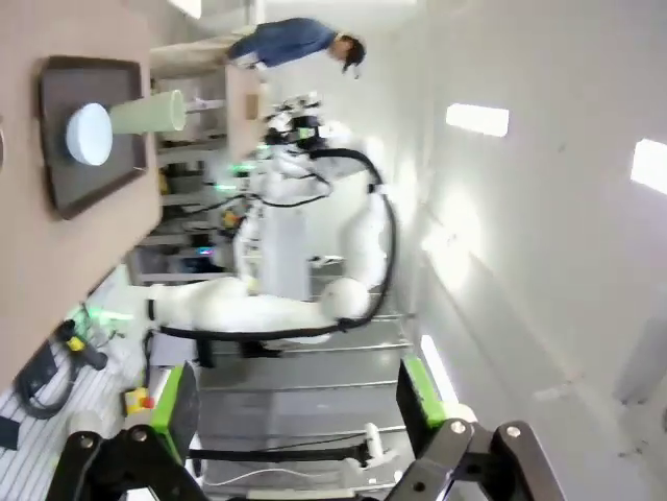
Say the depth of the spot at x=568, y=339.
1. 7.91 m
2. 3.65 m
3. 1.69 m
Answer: 3
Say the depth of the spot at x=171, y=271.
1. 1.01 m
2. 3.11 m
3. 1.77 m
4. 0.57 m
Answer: 2
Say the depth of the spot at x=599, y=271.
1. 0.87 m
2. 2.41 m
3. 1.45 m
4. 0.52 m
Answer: 3
